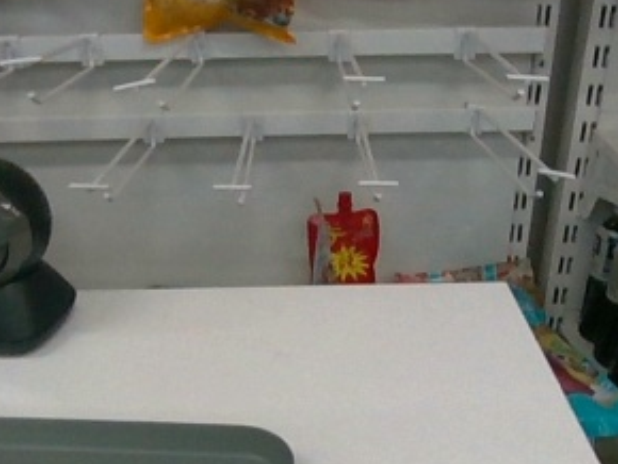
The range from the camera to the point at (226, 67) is 1087mm.
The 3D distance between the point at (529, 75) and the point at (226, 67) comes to 383mm.
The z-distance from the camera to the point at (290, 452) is 484mm.
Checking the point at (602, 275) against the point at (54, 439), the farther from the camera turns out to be the point at (602, 275).
